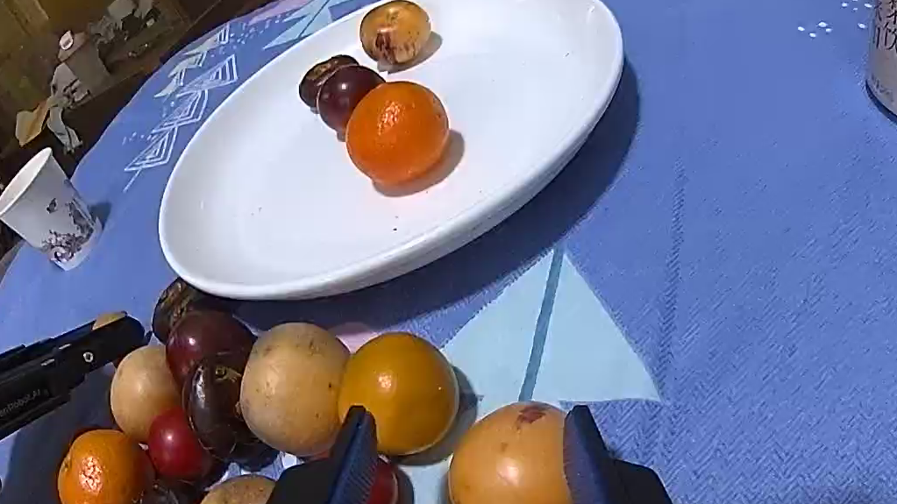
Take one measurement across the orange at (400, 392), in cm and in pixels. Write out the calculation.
Real size ≈ 3.6 cm
Endpoints: (354, 353), (447, 432)
Apparent size = √((447 - 354)² + (432 - 353)²) = 122 px
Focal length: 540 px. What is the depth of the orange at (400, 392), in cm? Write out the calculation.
Depth = focal length · real size / apparent size = 540 · 3.6 / 122 = 15.9 cm
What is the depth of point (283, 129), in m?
0.323
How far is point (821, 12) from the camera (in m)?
0.239
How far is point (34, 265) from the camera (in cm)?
38.3
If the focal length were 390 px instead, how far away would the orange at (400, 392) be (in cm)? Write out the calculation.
Depth = focal length · real size / apparent size = 390 · 3.6 / 122 = 11.5 cm
